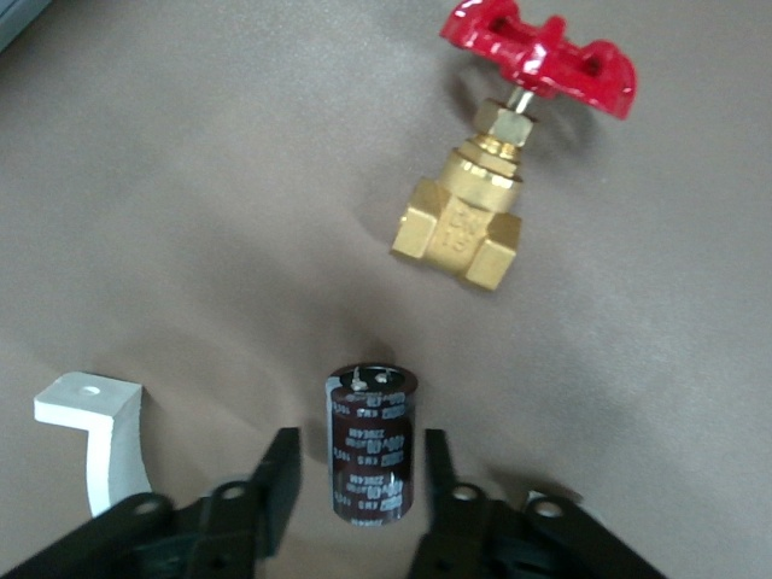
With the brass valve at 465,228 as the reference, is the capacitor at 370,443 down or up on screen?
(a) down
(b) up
a
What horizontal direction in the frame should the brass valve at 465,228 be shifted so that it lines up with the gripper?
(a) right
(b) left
b
